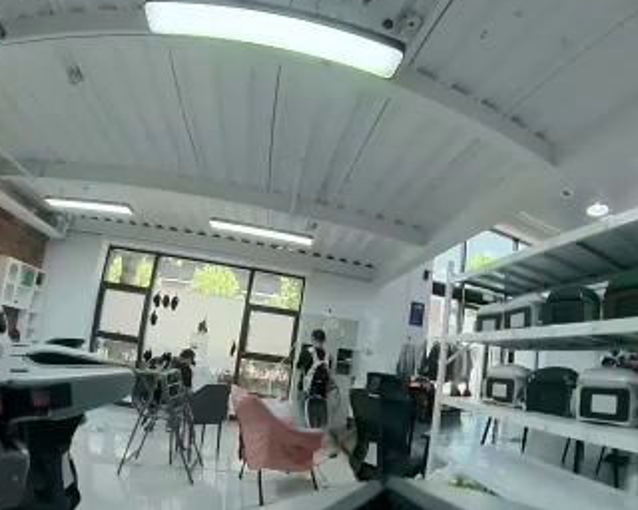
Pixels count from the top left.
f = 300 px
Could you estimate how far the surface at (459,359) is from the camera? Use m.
5.17
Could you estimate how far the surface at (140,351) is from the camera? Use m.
4.55
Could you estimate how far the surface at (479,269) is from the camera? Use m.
1.67
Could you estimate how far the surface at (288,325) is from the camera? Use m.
5.06
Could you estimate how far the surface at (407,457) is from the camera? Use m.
1.70
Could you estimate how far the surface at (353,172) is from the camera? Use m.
2.86
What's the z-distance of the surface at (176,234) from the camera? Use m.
5.04
